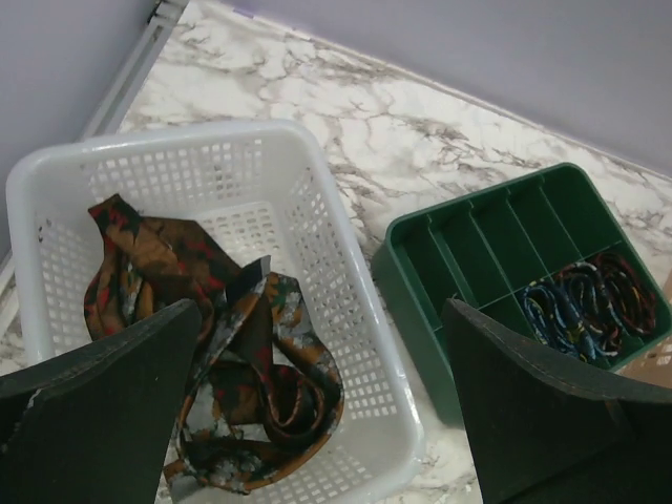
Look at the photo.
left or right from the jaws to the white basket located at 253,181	left
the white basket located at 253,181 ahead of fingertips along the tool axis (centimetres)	27.3
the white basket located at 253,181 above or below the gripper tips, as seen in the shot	above
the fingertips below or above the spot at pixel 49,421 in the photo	above
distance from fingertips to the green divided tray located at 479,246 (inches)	14.6
